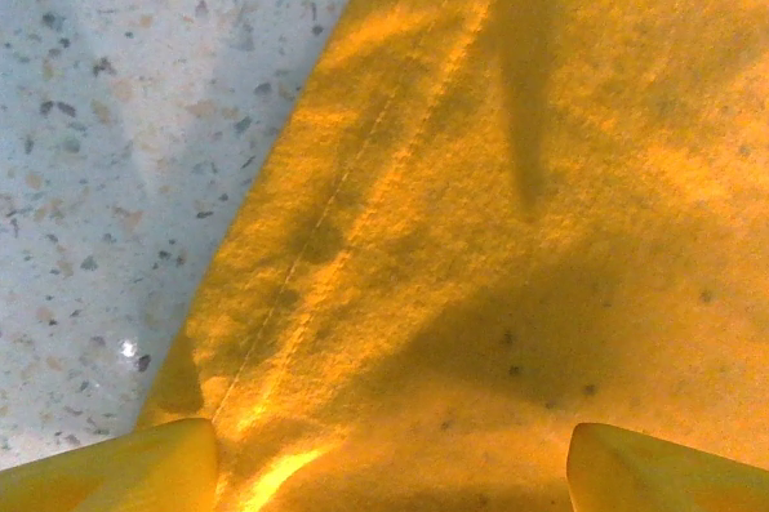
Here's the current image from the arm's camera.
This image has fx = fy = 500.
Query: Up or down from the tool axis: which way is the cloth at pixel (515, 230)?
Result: up
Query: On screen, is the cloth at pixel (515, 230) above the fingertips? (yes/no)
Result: yes
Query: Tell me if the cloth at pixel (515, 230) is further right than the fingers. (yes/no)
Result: yes
